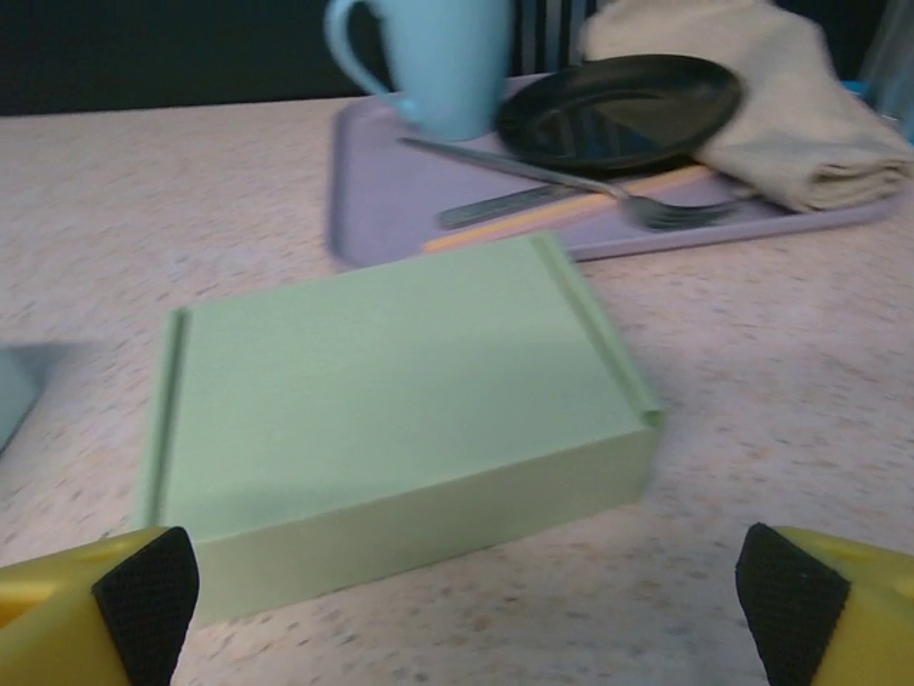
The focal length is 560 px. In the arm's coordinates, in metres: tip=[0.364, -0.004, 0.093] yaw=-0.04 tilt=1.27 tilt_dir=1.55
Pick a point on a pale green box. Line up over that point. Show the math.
Pale green box: pixel (376, 422)
Where the gripper would land: below the picture
Offset right in the picture: about -0.029 m
Offset up in the picture: about 0.062 m
Picture right, in the arm's axes = (cos(yaw), sin(yaw)) = (cos(-0.04), sin(-0.04)) = (0.999, -0.040)
Picture up, in the arm's axes = (-sin(yaw), cos(yaw)) = (0.040, 0.999)
Move = offset right * picture right + offset up * picture up = -0.029 * (0.999, -0.040) + 0.062 * (0.040, 0.999) = (-0.026, 0.063) m
Goal = tip + move = (0.364, -0.004) + (-0.026, 0.063) = (0.338, 0.059) m
Distance to move = sqrt((-0.026)^2 + 0.063^2) = 0.068 m
Lined up already (within 0.02 m)? 0.068 >= 0.02, so no
